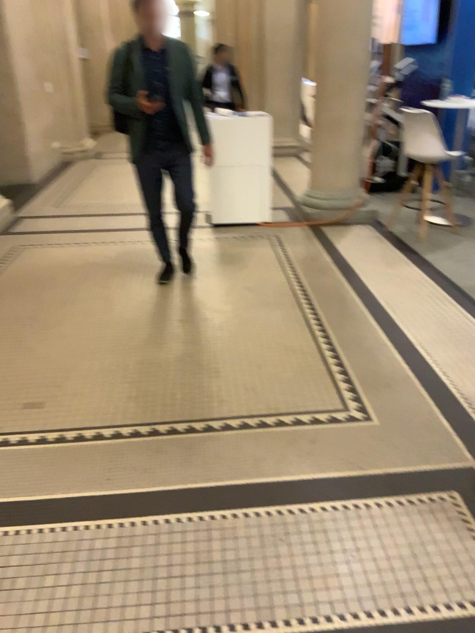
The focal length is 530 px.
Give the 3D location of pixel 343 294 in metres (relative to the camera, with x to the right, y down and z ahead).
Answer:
(0.73, -0.14, 3.66)

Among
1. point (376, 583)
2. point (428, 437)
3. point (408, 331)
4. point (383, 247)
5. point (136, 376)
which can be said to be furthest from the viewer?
point (383, 247)

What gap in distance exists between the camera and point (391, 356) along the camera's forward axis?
2875mm

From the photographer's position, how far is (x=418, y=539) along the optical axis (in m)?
1.78

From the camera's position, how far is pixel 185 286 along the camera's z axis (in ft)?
12.5

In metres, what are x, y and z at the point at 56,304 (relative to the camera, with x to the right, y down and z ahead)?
(-1.24, -0.07, 3.62)

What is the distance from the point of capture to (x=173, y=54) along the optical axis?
345 cm

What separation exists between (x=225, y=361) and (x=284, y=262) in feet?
5.33

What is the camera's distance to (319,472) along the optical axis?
81.6 inches

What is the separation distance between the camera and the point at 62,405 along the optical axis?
2518 mm

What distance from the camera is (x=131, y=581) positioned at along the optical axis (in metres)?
1.66

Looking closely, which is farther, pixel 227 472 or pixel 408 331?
pixel 408 331

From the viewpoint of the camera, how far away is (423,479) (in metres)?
2.03

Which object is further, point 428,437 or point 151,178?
point 151,178

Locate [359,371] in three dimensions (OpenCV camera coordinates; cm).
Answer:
(62, 29, 274)

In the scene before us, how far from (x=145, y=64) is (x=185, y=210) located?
3.18ft

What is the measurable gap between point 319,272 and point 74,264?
198 centimetres

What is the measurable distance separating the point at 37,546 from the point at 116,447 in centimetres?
53

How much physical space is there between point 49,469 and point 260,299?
1.88 meters

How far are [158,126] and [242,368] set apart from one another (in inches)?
70.2

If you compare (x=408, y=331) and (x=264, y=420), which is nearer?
(x=264, y=420)

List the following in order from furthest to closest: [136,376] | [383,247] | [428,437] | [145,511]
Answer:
[383,247] > [136,376] > [428,437] > [145,511]

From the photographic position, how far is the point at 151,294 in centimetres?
372
